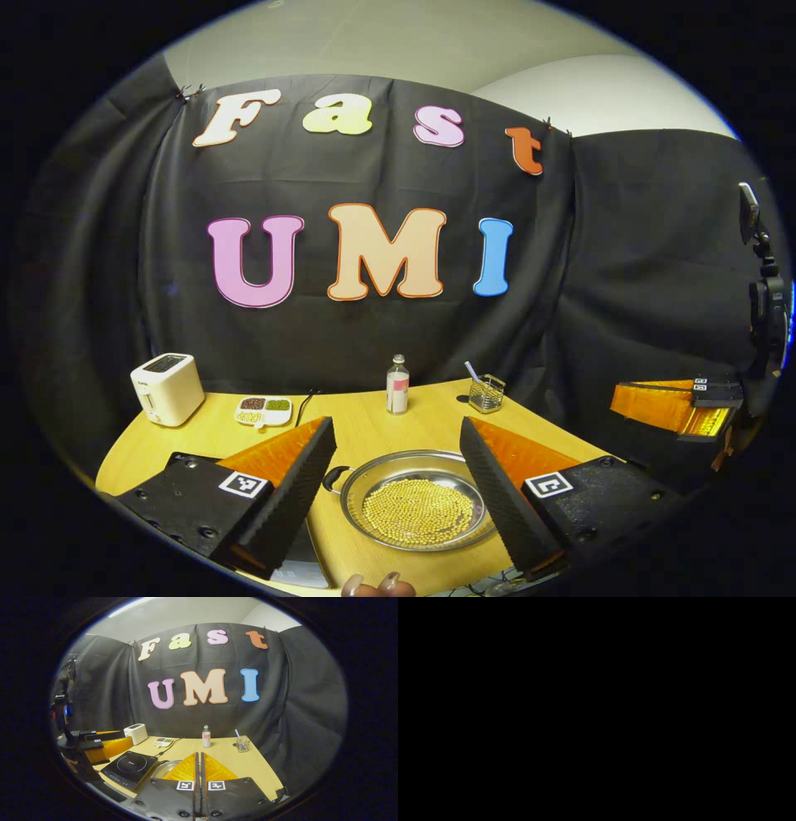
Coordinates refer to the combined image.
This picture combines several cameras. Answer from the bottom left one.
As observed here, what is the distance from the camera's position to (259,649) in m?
0.623

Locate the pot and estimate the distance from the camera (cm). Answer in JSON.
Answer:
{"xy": [165, 768], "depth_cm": 42.1}

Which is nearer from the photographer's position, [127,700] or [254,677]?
[254,677]

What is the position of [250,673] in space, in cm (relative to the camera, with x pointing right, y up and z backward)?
(42.9, 37.0, -70.9)

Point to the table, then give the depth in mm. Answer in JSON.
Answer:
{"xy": [248, 763], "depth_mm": 476}

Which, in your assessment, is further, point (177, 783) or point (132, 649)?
point (132, 649)

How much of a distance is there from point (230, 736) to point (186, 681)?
67.5cm

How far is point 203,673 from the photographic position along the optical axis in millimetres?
761

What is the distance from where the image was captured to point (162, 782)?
0.204 ft

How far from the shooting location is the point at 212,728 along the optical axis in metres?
0.871

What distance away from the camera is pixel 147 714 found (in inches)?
36.06

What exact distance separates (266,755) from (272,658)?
3.834 feet

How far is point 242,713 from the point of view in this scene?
80.6 cm

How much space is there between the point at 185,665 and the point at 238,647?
0.510m

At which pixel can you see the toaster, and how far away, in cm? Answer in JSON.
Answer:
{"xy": [136, 733], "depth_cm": 68.4}

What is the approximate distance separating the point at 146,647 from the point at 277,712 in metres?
1.539

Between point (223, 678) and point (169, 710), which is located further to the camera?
point (169, 710)

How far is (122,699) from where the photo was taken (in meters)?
0.800

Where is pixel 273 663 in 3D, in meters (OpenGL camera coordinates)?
(0.696, 0.514, -0.634)

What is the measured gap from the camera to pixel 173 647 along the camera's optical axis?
2.377 feet

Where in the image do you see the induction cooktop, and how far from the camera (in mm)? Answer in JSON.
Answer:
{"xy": [130, 767], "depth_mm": 351}

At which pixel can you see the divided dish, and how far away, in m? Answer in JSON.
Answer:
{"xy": [164, 741], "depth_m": 0.764}
